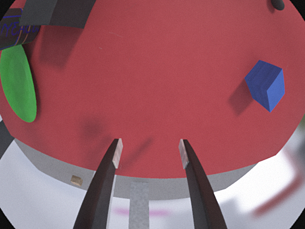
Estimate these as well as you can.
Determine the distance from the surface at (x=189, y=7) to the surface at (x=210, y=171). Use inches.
Approximately 14.1 in

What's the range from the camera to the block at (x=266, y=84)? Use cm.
Approximately 7.9 cm

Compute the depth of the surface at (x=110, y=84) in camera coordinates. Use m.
Approximately 0.119 m

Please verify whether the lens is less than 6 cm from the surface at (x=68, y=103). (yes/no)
No

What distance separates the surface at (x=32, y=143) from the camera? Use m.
Approximately 0.195 m

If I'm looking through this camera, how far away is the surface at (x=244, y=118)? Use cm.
Approximately 15.4 cm

